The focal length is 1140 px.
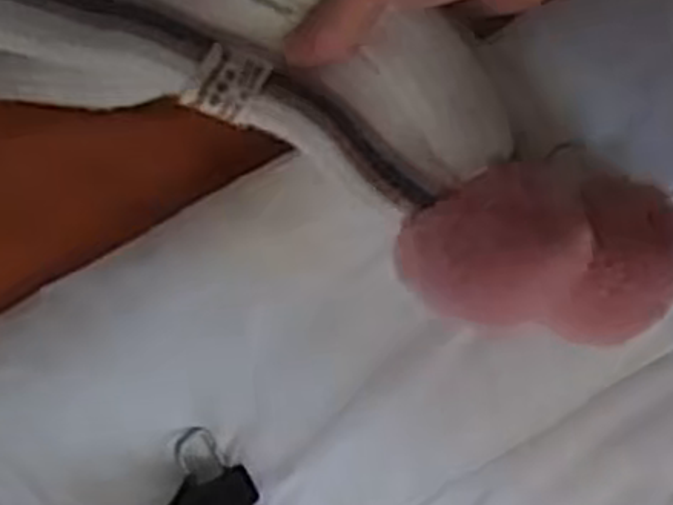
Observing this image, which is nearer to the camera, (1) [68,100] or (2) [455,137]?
(2) [455,137]

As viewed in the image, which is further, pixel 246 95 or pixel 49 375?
pixel 49 375

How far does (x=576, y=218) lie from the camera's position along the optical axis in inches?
18.01

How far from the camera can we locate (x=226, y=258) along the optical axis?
20.33 inches

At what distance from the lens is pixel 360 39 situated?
462 mm

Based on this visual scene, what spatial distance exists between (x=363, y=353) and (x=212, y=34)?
164mm

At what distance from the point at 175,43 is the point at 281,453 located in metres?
0.200

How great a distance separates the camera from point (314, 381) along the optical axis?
0.538m

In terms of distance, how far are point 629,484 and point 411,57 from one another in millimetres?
269

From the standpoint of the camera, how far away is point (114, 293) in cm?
51.7

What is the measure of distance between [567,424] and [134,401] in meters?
0.214

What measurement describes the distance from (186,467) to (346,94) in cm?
19.2

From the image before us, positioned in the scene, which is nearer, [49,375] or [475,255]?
[475,255]

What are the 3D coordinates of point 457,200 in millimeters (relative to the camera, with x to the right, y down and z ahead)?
(48, -21, 450)

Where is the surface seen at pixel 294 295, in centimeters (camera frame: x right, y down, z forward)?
(-1.9, 2.0, 52.5)

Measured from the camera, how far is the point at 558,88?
20.62 inches

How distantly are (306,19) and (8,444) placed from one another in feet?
0.760

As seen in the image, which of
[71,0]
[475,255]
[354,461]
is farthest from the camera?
[354,461]

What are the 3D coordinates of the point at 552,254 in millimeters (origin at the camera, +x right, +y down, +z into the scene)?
(87, 1, 452)

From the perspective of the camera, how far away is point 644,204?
486mm

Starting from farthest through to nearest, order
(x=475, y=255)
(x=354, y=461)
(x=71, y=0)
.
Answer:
(x=354, y=461) > (x=71, y=0) > (x=475, y=255)

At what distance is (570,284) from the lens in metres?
0.464

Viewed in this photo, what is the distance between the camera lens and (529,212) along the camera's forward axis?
17.56 inches
